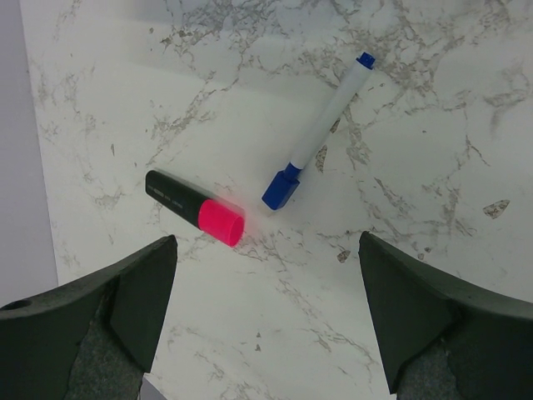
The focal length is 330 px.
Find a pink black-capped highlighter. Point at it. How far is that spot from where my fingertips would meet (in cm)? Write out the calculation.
Where the fingertips would meet: at (267, 242), depth ≈ 14.9 cm
Pink black-capped highlighter: at (198, 208), depth ≈ 24.7 cm
Ahead = object depth - fingertip depth = 24.7 - 14.9 = 9.8 cm
Right of the fingertips ≈ -5.3 cm
Down from the fingertips ≈ -1.3 cm
Total distance = √(ahead² + right² + down²) = √(9.8² + (-5.3)² + (-1.3)²) = 11.2 cm
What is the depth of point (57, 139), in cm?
38.7
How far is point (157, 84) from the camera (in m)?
0.262
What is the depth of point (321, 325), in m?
0.228
